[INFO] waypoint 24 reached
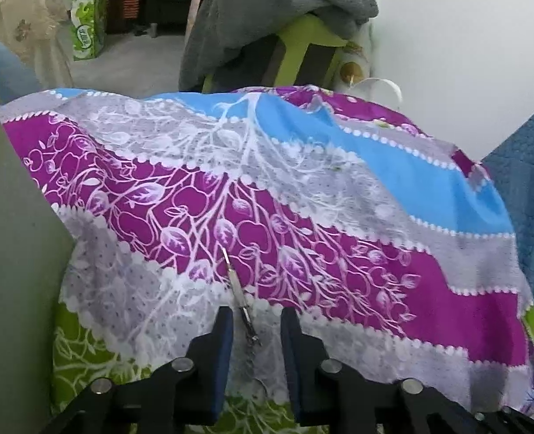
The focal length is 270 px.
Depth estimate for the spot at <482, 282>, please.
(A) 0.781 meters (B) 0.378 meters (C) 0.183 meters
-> (C) 0.183 meters
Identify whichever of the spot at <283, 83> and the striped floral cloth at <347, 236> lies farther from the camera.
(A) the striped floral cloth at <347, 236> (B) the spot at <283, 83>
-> (B) the spot at <283, 83>
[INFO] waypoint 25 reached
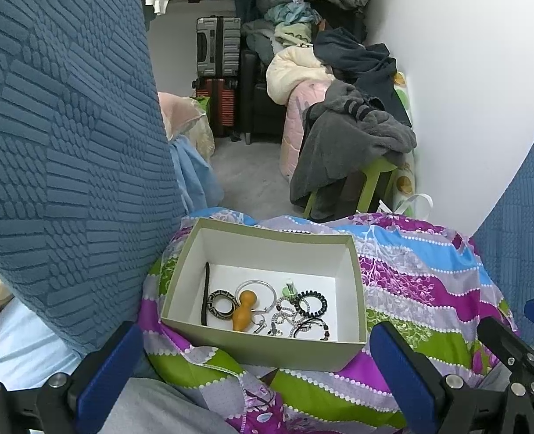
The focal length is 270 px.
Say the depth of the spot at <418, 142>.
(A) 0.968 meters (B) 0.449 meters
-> (A) 0.968 meters
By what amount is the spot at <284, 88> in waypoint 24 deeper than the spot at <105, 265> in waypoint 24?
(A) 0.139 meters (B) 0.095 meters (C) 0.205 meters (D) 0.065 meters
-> (C) 0.205 meters
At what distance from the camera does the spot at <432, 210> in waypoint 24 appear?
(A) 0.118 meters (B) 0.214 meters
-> (B) 0.214 meters
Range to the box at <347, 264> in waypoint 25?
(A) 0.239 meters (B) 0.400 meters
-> (B) 0.400 meters
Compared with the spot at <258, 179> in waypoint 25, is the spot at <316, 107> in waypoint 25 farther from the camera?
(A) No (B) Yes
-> (A) No
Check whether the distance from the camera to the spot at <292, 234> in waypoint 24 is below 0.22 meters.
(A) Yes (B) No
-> (A) Yes
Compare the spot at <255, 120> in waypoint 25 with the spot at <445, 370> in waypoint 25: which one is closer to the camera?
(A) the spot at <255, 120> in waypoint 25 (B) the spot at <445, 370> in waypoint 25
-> (B) the spot at <445, 370> in waypoint 25
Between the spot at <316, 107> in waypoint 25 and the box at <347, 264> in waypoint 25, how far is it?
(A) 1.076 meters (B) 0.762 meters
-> (B) 0.762 meters
